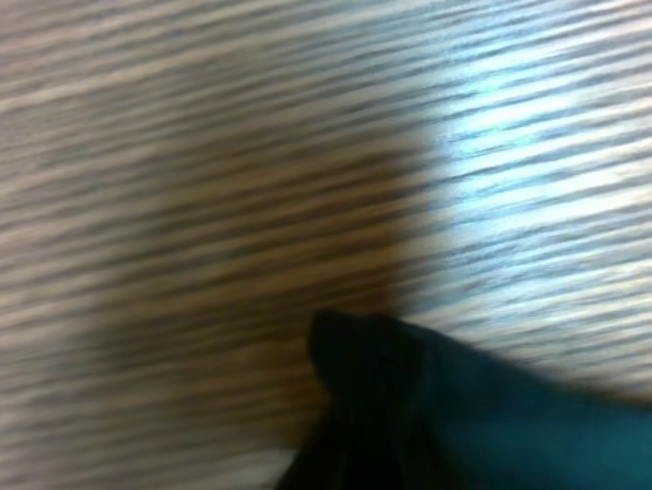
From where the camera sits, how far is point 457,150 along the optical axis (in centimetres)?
8.7

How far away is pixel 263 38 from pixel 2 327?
0.245 feet

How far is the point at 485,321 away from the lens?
9.1 centimetres

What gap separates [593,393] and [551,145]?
0.049m

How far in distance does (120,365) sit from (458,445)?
0.069 metres

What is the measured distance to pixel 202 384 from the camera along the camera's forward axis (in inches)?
3.83

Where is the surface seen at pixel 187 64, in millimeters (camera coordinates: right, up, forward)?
(-24, 32, 89)

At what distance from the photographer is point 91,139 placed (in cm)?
9.3

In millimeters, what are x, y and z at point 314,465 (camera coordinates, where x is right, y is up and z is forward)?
(-2, -30, 67)

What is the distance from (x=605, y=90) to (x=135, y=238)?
0.091 meters

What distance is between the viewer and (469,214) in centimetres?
8.8

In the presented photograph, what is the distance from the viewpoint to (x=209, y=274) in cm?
9.4

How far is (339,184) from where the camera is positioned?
0.294 feet

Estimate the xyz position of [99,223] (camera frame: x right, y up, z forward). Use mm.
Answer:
(-42, 4, 95)

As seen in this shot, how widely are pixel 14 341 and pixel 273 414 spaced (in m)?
0.052

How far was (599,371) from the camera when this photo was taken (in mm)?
90

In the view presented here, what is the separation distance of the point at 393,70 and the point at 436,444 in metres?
0.063

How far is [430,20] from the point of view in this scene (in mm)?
84
